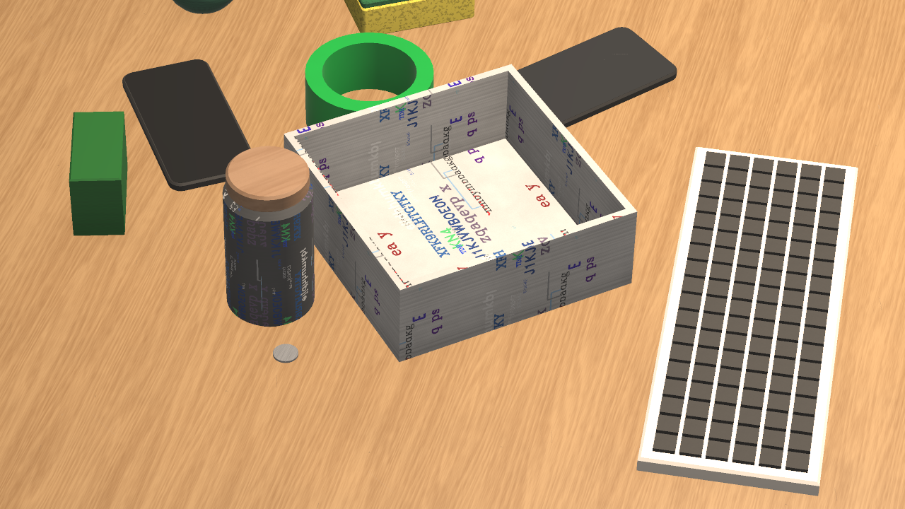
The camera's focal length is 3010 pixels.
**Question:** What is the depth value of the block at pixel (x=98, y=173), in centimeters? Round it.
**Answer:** Approximately 230 cm

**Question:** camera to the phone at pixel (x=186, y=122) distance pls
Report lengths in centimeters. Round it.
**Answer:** Approximately 243 cm

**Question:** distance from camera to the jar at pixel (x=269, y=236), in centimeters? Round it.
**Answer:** Approximately 219 cm

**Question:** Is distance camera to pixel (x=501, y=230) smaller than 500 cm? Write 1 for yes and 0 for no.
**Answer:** 1

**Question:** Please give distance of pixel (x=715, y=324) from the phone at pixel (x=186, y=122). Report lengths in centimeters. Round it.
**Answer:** Approximately 48 cm

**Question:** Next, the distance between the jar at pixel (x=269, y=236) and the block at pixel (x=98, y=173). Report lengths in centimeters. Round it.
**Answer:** Approximately 18 cm

